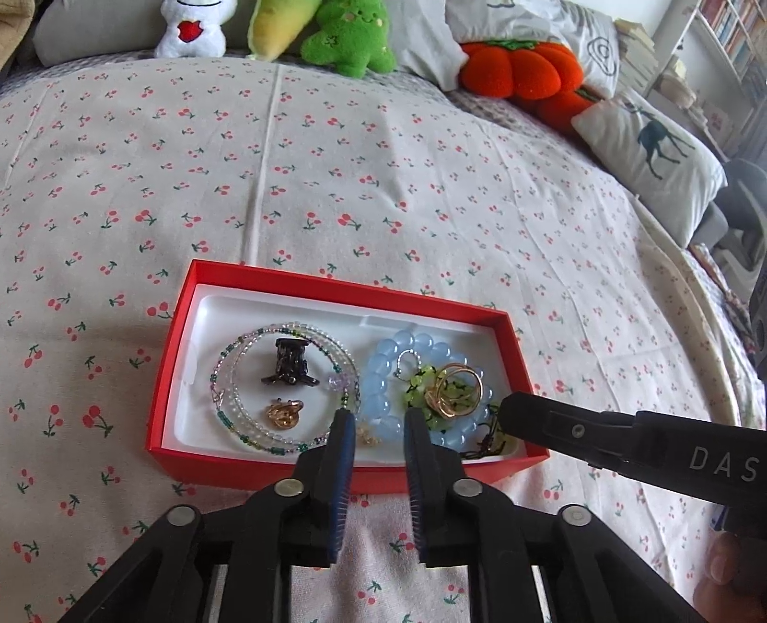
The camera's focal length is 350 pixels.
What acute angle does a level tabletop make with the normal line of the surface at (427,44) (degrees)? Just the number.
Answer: 8
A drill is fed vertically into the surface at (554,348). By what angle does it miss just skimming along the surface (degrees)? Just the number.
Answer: 90
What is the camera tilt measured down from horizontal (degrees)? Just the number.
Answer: 50
